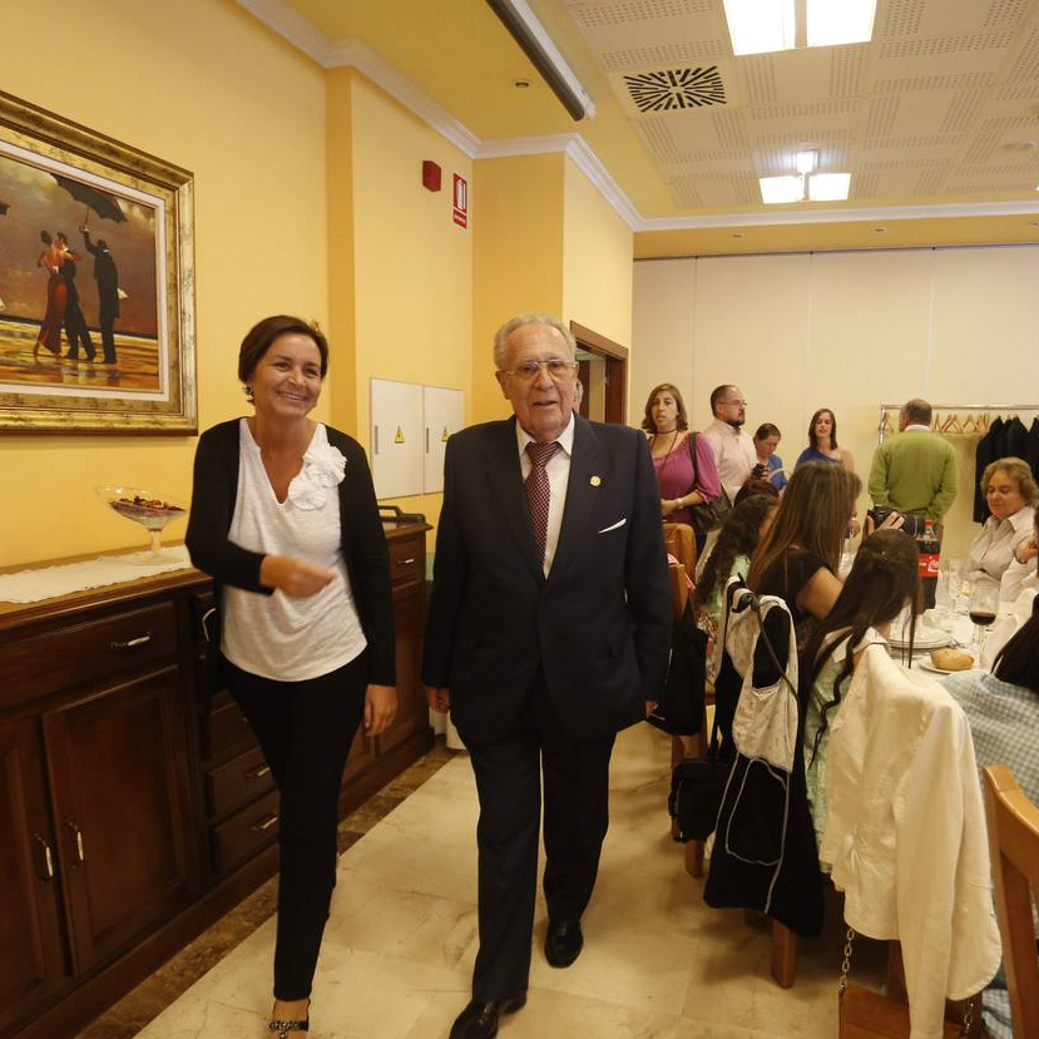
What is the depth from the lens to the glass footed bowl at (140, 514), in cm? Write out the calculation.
Opposite edges: (101, 491), (170, 522)
True span parallel to the image plane ~ 22.1 cm
Apparent span = sqrt((170 - 101)**2 + (522 - 491)**2) = 76 px
Focal length ~ 800 px
Distance = focal length * true span / apparent span = 800 * 22.1 / 76 = 232.6 cm
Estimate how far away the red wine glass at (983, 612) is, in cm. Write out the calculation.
Opposite edges: (983, 573), (983, 664)
True span parallel to the image plane ~ 26.4 cm
Apparent span = 664 - 573 = 91 px
Distance = focal length * true span / apparent span = 800 * 26.4 / 91 = 232.1 cm
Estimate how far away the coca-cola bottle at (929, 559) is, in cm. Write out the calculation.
Opposite edges: (931, 520), (922, 611)
True span parallel to the image plane ~ 37.2 cm
Apparent span = sqrt((931 - 922)**2 + (611 - 520)**2) = 91 px
Distance = focal length * true span / apparent span = 800 * 37.2 / 91 = 327.0 cm
